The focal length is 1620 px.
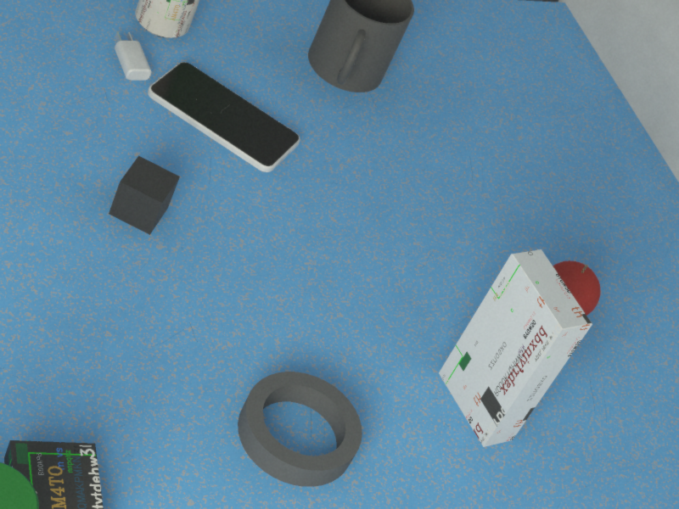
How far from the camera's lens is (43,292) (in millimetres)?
1434

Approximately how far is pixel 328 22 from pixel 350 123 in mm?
113

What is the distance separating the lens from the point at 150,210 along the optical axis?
1509mm

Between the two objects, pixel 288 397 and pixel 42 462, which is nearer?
pixel 42 462

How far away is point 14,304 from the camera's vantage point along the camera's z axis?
1.413 m

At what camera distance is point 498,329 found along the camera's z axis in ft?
4.749

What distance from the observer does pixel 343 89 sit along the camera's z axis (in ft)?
5.844

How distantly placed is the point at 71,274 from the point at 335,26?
1.486ft

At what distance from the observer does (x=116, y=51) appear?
168.4 centimetres

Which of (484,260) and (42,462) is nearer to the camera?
(42,462)

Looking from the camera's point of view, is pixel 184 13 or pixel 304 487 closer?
pixel 304 487

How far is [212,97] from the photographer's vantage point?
1.683m

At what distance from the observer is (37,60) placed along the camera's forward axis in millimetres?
1642

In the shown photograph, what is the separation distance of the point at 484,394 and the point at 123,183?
0.385 metres

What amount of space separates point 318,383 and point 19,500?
1.264ft

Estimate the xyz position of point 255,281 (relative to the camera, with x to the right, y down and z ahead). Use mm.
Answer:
(-79, 25, 1534)

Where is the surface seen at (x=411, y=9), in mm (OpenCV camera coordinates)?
(78, -266, 1758)
